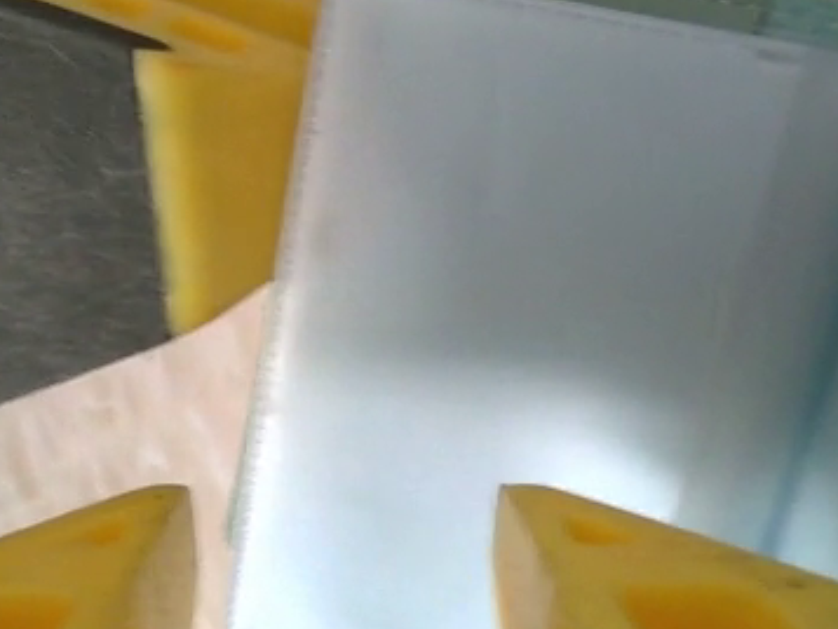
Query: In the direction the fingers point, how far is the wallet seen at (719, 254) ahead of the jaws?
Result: 0.014 m.
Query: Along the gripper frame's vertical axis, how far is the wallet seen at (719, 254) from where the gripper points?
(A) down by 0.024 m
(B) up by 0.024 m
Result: (B)
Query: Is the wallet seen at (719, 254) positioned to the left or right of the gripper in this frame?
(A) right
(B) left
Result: (A)
